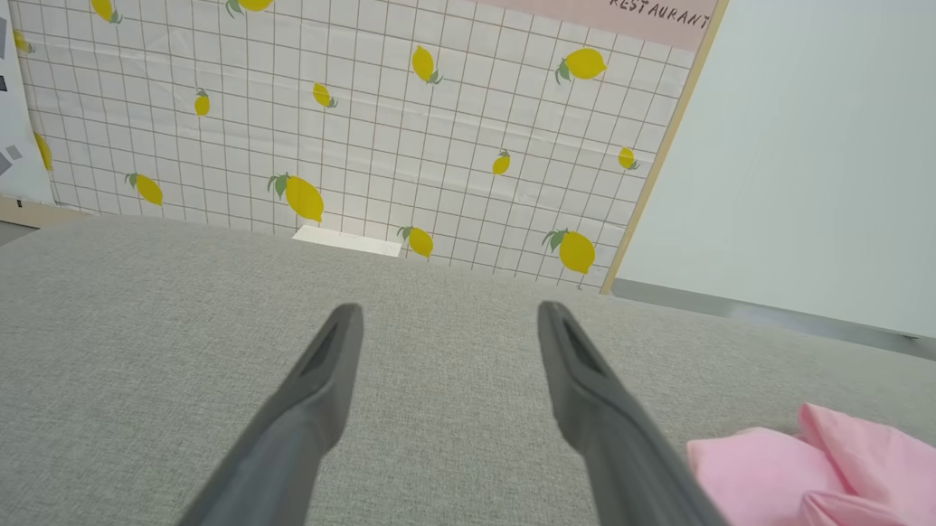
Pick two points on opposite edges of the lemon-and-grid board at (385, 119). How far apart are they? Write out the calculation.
Physical size ≈ 124.2 cm
Opposite edges: (22, 63), (652, 161)
Apparent size = √((652 - 22)² + (161 - 63)²) = 638 px
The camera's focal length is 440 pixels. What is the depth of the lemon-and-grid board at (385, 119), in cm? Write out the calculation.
Depth = focal length · physical size / apparent size = 440 · 124.2 / 638 = 85.7 cm
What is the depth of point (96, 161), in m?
0.922
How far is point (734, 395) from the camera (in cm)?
32.3
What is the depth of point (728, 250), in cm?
104.9
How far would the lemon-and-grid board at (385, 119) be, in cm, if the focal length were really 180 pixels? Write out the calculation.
Depth = focal length · physical size / apparent size = 180 · 124.2 / 638 = 35.0 cm
